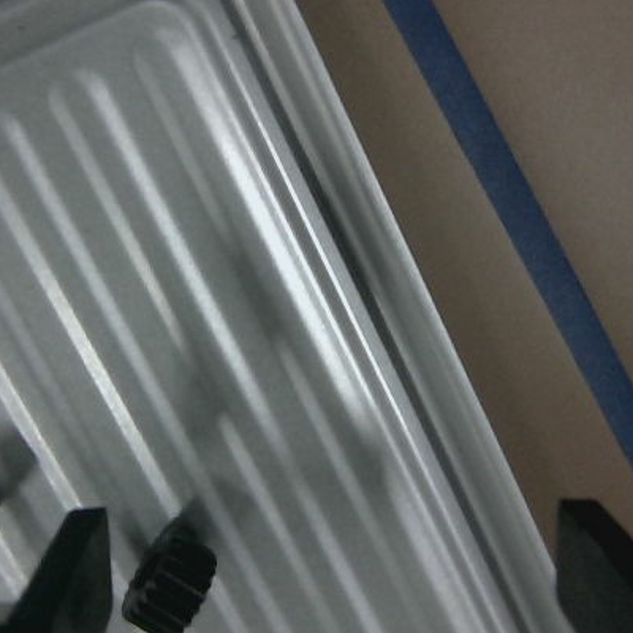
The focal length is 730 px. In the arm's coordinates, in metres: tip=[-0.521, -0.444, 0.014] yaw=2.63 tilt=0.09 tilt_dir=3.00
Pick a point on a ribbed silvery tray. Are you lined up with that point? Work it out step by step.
Ribbed silvery tray: pixel (287, 19)
Spot straight below the gripper: (319, 496)
Gap right in the picture ≈ -0.007 m
Gap up in the picture ≈ 0.109 m
Picture right, in the arm's axes = (cos(yaw), sin(yaw)) = (cos(2.63), sin(2.63)) = (-0.872, 0.490)
Picture up, in the arm's axes = (-sin(yaw), cos(yaw)) = (-0.490, -0.872)
Move = gap right × picture right + gap up × picture up = -0.007 × (-0.872, 0.490) + 0.109 × (-0.490, -0.872) = (-0.047, -0.098) m
Goal = tip + move = (-0.521, -0.444) + (-0.047, -0.098) = (-0.568, -0.542) m
Distance to move = √((-0.047)² + (-0.098)²) = 0.109 m
Lined up (within 0.02 m)? 0.109 ≥ 0.02, so no
